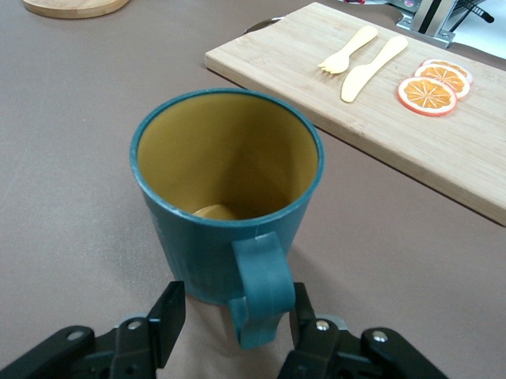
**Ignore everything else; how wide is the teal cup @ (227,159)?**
6.2 cm

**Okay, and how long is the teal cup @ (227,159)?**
11.5 cm

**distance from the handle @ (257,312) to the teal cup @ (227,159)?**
10.3 cm

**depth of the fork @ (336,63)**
33.3 cm

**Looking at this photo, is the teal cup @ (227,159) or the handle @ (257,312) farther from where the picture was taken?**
the teal cup

